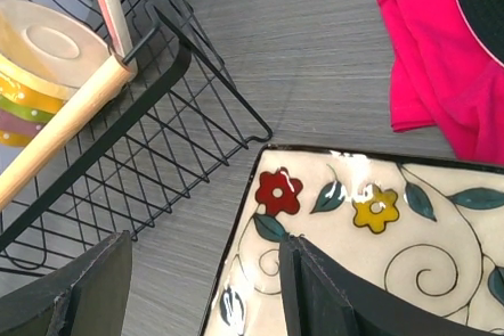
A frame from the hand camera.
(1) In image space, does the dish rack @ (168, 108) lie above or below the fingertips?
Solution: above
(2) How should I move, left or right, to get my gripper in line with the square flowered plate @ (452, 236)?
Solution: right
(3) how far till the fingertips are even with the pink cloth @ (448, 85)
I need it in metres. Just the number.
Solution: 0.191
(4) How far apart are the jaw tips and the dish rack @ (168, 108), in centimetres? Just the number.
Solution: 42.6
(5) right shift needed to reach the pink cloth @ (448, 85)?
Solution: yes
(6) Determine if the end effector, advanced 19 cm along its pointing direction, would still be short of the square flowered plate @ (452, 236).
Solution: no
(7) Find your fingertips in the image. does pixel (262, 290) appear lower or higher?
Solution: lower
